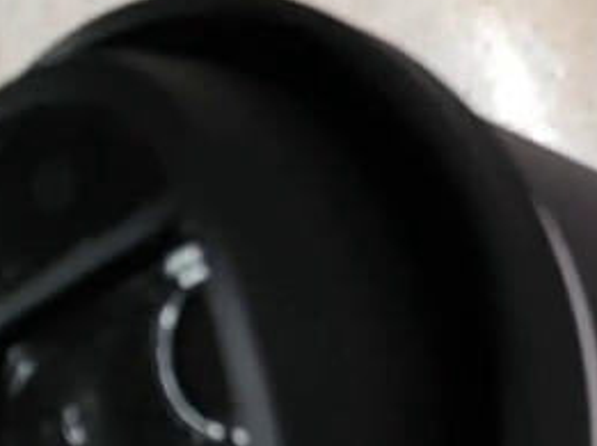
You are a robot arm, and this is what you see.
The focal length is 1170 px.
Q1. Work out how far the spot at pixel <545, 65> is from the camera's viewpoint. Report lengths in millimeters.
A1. around 219 millimeters

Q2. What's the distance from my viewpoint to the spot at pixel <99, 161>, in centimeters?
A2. around 10.5 centimeters

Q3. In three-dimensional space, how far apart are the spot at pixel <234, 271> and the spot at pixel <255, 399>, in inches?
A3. around 0.4 inches

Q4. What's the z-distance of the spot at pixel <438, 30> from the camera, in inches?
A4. around 9.4 inches

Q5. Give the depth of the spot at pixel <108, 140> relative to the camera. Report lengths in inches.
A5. around 4.1 inches

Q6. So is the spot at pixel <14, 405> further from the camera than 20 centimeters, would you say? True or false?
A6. false

